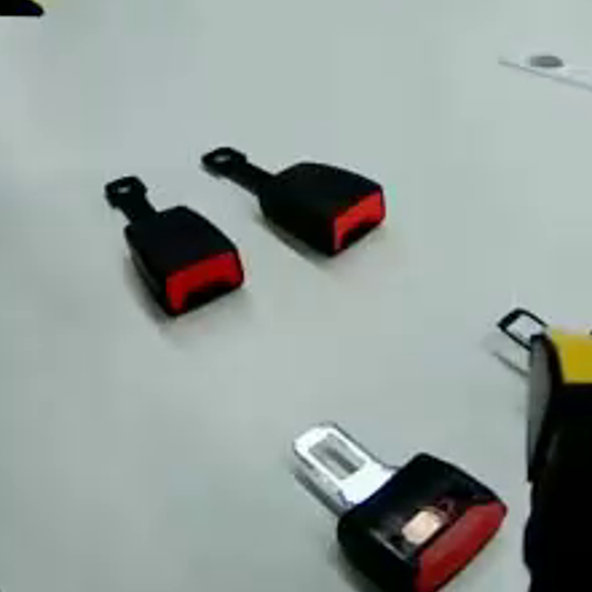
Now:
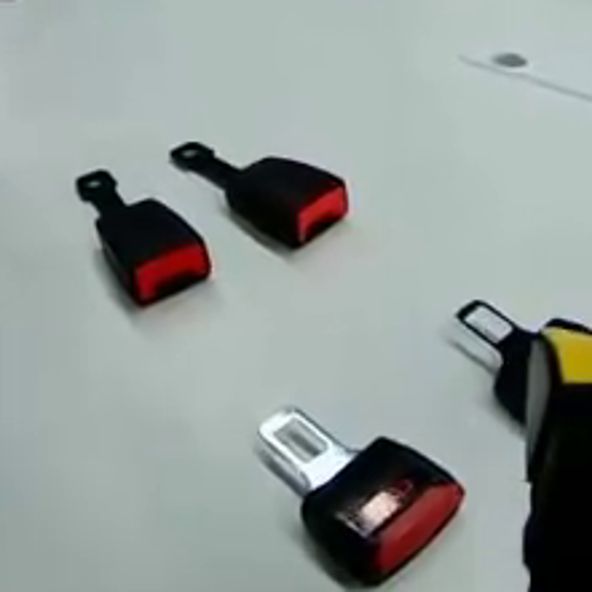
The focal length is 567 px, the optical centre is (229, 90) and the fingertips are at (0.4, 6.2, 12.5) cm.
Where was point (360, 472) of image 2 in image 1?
[399, 490]
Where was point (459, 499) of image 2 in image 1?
[501, 517]
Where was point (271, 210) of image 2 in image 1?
[306, 216]
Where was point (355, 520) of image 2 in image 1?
[395, 540]
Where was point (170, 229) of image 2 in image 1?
[201, 236]
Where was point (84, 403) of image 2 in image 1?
[112, 418]
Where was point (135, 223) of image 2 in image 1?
[166, 230]
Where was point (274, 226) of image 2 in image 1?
[309, 233]
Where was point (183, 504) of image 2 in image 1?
[213, 525]
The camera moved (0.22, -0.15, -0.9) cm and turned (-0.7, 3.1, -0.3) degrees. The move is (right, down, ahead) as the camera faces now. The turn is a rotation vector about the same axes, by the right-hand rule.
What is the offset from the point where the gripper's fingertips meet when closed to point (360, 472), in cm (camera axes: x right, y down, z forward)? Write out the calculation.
Same point in image 1: (399, 490)
Lens distortion: too large to triangulate
Estimated depth ≈ 17.1 cm
Right of the camera ≈ 4.9 cm
Down from the camera ≈ 14.2 cm
Offset = (right, down, depth) - fingertips = (4.9, 14.2, 17.1) - (0.4, 6.2, 12.5) = (4.5, 8.0, 4.6) cm
Between the fingers? no
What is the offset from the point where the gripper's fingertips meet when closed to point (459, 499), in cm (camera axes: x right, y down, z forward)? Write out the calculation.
Same point in image 1: (501, 517)
Lens distortion: too large to triangulate
Estimated depth ≈ 15.8 cm
Right of the camera ≈ 8.6 cm
Down from the camera ≈ 15.3 cm
Offset = (right, down, depth) - fingertips = (8.6, 15.3, 15.8) - (0.4, 6.2, 12.5) = (8.2, 9.1, 3.3) cm
Between the fingers? no
